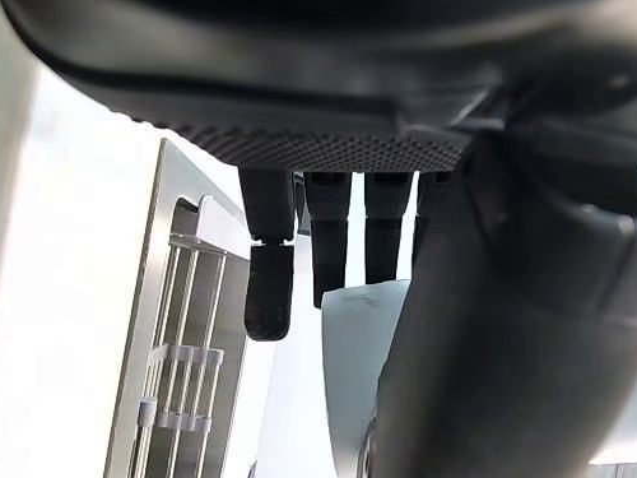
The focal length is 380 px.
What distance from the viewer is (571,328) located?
4.3cm

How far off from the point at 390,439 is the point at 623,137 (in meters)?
0.06

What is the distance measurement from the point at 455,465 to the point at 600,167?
48 millimetres

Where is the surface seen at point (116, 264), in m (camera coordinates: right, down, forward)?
(-0.086, 0.012, 0.174)

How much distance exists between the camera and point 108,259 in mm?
167

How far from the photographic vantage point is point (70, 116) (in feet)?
0.44

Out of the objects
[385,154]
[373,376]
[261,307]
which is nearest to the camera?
[385,154]

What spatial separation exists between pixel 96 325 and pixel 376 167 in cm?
13.8

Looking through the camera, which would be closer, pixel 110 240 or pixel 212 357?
pixel 110 240

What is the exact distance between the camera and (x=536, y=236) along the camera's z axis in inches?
1.69

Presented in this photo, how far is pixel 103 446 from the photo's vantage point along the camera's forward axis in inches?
7.15

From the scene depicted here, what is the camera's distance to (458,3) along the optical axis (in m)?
0.04

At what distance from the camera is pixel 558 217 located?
0.04 meters

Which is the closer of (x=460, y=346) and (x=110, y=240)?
(x=460, y=346)

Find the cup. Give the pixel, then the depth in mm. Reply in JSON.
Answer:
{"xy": [358, 367], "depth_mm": 126}

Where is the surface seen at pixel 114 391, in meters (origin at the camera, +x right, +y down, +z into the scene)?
(-0.097, 0.073, 0.185)

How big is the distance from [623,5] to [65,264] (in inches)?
6.24

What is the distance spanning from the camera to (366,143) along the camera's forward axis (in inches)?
3.09
